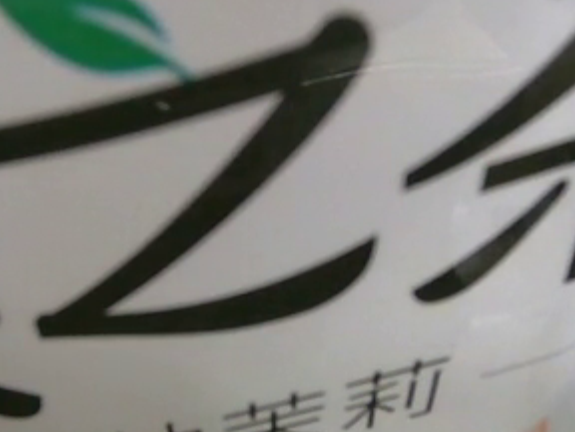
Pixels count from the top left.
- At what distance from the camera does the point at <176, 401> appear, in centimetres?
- 6.0 centimetres
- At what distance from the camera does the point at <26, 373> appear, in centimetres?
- 5.7 centimetres
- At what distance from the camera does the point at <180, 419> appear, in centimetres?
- 6.1 centimetres
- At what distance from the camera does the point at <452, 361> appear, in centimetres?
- 6.2 centimetres
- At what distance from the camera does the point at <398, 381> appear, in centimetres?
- 6.2 centimetres
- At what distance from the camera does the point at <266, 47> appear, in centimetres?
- 4.6 centimetres
